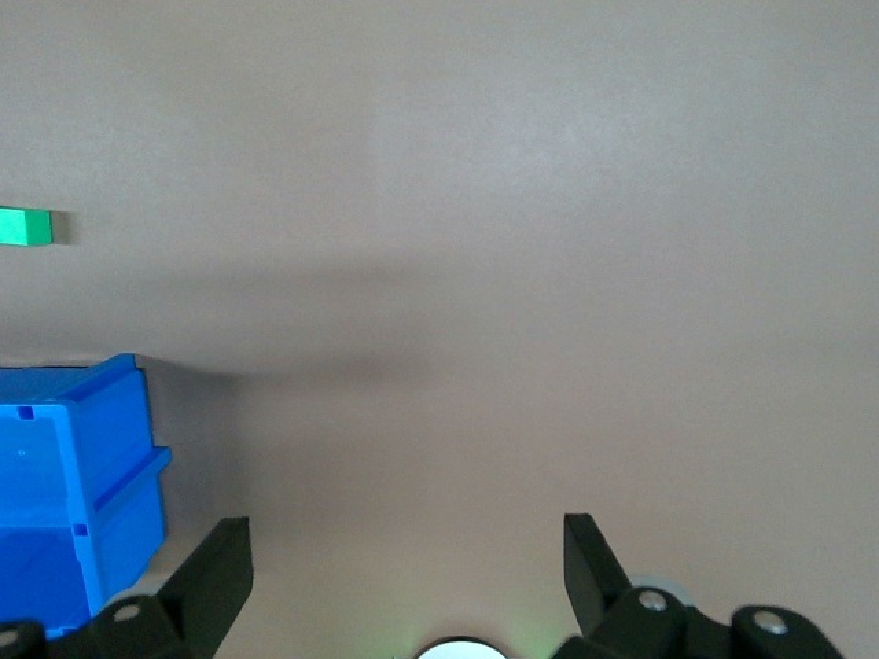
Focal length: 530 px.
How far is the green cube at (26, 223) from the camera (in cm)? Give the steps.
Actual size: about 3.5 cm
Opposite edges: (26, 209), (26, 245)
Apparent size = 245 - 209 = 36 px
Depth = focal length * actual size / apparent size = 530 * 3.5 / 36 = 51.5 cm
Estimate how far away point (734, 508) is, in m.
0.63
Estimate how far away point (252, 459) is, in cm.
62.7
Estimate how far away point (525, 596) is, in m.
0.67
